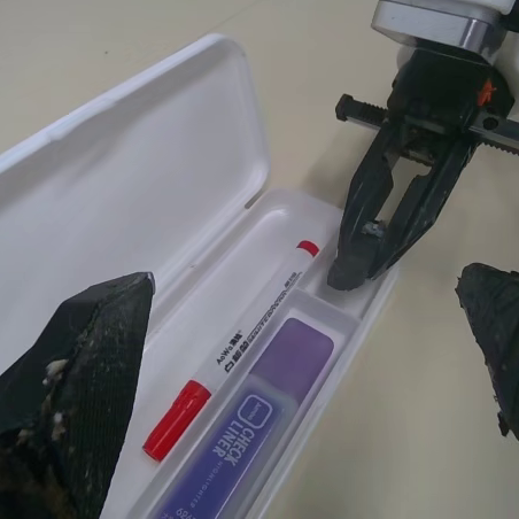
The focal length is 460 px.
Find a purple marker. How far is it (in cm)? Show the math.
Position in the image: (214, 487)
Endpoints: (222, 414), (275, 450)
Span in pixels = sqrt((275 - 222)**2 + (450 - 414)**2) = 64 px
Actual span ~ 2.6 cm
Distance from the camera = focal length * actual span / span in pixels = 460 * 2.6 / 64 = 18.7 cm
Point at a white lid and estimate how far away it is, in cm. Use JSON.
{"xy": [126, 186], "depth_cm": 20.1}
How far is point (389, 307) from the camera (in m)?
0.23
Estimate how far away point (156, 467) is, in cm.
17.8
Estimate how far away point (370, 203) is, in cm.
20.8
